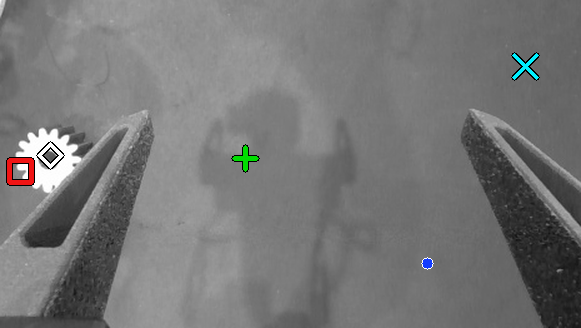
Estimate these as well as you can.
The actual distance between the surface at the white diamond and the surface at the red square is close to 4.6 cm.
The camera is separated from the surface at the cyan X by 35.4 cm.
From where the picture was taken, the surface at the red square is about 33.5 cm away.
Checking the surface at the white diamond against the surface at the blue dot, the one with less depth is the surface at the white diamond.
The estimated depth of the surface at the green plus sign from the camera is 34.9 cm.
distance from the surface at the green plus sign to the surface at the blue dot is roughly 19.2 cm
